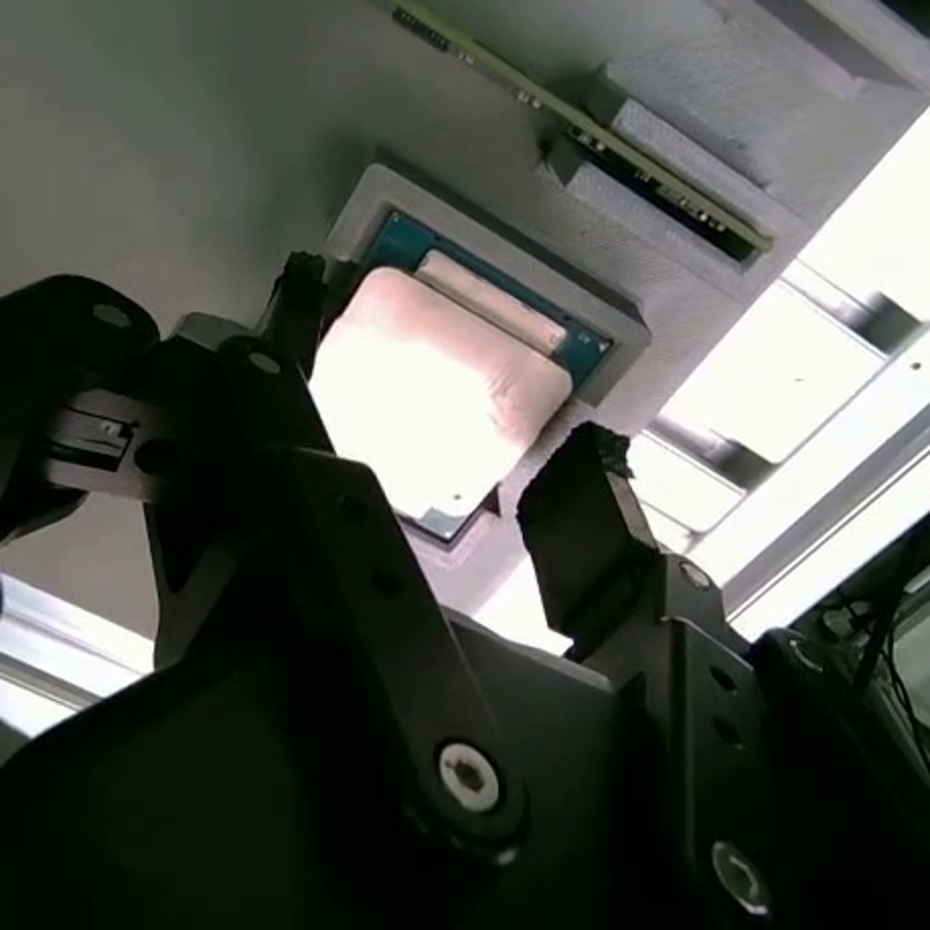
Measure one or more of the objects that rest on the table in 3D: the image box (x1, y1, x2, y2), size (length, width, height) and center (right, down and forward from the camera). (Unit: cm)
- gray plastic block: [547, 73, 810, 302]; [5.0, 1.5, 3.2]; [3.7, -4.2, 13.4] cm

